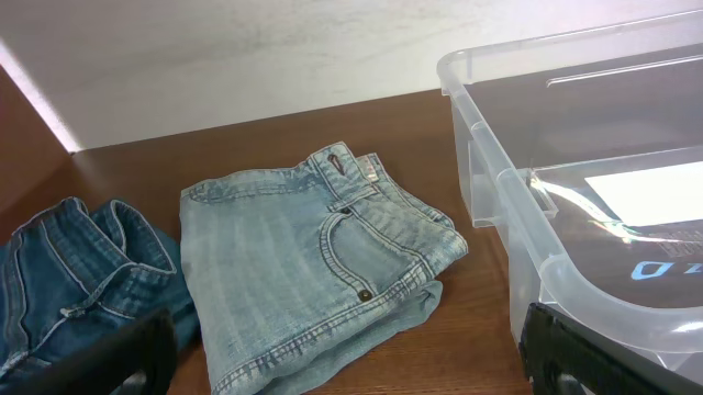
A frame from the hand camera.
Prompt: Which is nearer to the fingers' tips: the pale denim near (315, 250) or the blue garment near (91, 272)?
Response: the pale denim

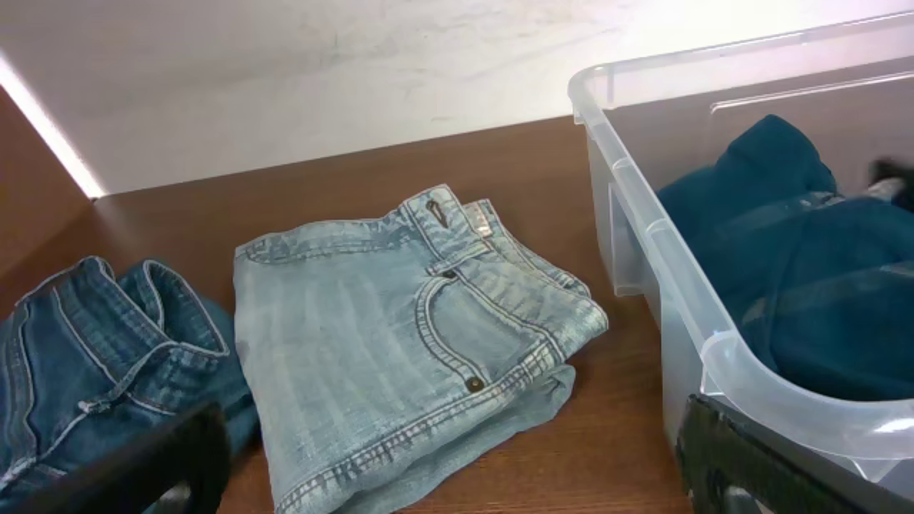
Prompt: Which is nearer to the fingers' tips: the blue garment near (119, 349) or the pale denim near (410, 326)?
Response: the pale denim

